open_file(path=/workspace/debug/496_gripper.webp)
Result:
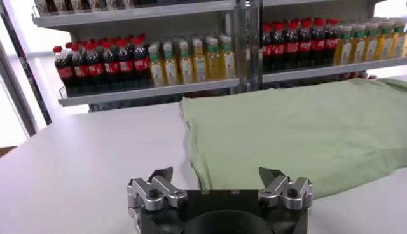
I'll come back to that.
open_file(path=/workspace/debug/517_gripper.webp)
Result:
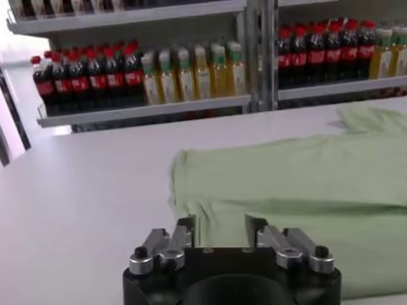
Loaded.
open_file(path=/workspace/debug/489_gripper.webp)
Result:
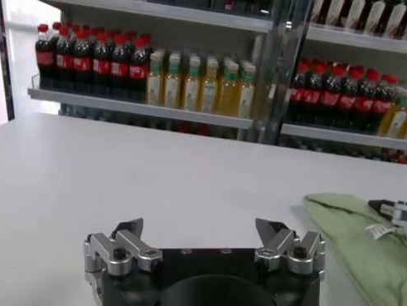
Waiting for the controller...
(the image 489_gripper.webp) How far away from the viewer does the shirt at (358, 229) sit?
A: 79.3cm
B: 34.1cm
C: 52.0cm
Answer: B: 34.1cm
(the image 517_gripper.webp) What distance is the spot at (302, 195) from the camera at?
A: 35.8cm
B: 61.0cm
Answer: A: 35.8cm
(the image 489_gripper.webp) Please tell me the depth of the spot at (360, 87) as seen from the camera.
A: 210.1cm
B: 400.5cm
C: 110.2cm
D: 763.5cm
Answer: C: 110.2cm
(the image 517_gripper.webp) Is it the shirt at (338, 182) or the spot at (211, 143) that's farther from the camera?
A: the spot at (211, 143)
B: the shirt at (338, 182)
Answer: A: the spot at (211, 143)
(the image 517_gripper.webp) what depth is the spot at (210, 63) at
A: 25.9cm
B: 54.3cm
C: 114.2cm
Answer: C: 114.2cm
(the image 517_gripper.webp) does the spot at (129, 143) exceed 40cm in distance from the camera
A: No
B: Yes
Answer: B: Yes
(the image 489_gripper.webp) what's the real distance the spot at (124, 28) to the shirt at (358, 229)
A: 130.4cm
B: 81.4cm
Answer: A: 130.4cm
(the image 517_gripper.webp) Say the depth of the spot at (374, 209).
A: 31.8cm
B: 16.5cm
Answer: A: 31.8cm
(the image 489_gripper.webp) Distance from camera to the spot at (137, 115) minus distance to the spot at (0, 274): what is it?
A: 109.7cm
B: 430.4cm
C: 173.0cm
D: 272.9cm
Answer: A: 109.7cm
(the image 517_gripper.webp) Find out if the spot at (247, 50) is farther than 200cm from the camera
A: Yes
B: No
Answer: B: No
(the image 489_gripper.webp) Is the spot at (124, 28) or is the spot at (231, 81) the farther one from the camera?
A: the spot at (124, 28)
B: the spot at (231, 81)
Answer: A: the spot at (124, 28)
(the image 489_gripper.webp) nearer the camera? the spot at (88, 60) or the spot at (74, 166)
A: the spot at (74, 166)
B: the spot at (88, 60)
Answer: A: the spot at (74, 166)
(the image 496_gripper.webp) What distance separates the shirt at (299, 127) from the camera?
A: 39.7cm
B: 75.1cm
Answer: A: 39.7cm
